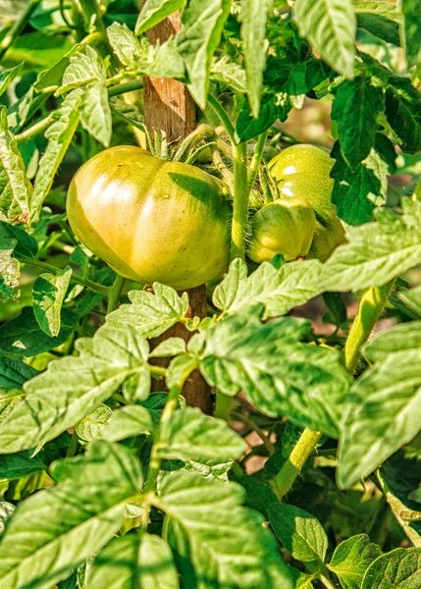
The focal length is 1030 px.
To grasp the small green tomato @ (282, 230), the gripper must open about 4.3 centimeters.
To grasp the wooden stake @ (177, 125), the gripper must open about 2.7 centimeters.
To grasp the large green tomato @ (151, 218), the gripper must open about 9.5 centimeters.
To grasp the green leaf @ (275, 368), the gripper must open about 4.0 centimeters.
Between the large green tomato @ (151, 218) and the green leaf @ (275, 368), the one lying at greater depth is the large green tomato.
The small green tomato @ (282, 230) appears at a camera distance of 56.1 centimeters.
